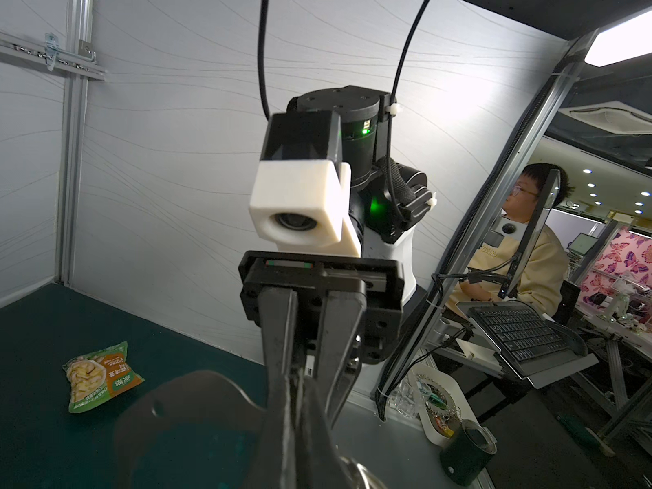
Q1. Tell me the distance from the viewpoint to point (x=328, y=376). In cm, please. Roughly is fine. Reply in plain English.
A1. Point (x=328, y=376) has a depth from the camera of 14cm.

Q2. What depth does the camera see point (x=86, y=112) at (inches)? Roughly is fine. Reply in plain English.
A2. Relative to the camera, point (x=86, y=112) sits at a depth of 25in.

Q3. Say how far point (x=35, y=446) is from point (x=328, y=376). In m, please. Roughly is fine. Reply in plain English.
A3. The vector from point (x=35, y=446) to point (x=328, y=376) has a length of 0.63m.

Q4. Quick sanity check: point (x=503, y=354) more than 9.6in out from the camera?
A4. yes

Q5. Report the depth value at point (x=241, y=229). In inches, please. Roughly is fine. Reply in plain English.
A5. The camera sees point (x=241, y=229) at a depth of 28in.

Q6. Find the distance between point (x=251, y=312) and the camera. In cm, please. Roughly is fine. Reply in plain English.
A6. Seen from the camera, point (x=251, y=312) lies at a depth of 19cm.

